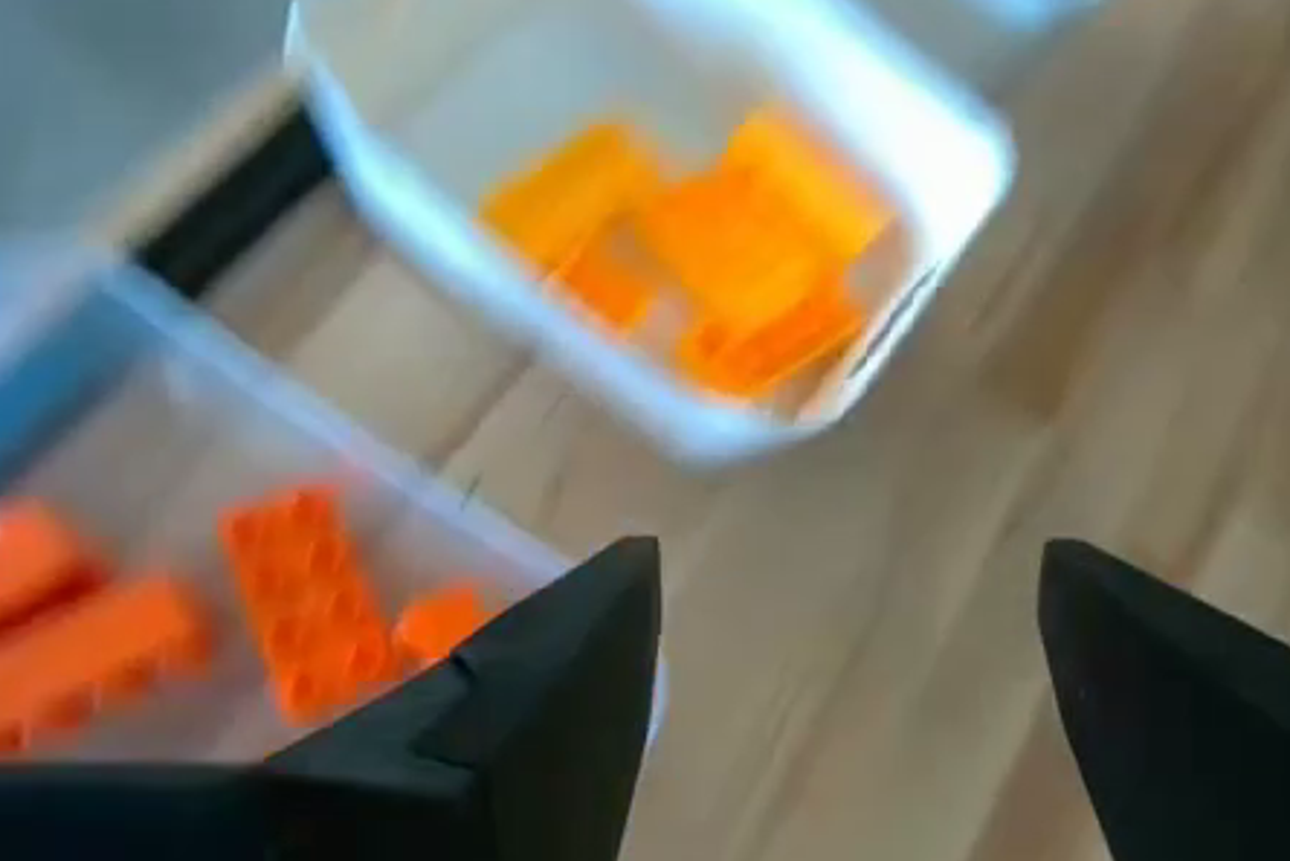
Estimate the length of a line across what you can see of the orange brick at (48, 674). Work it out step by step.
Actual size ≈ 2.8 cm
Edges: (24, 627), (74, 726)
Size in the image = sqrt((74 - 24)^2 + (726 - 627)^2) = 111 px
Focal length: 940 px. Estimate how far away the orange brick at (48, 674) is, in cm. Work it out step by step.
Distance from the camera = focal length * actual size / size in the image = 940 * 2.8 / 111 = 23.7 cm
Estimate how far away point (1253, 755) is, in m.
0.069
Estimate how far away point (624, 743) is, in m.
0.088
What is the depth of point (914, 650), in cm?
33.3
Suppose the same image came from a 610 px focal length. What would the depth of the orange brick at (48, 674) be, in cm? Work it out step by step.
Distance from the camera = focal length * actual size / size in the image = 610 * 2.8 / 111 = 15.4 cm
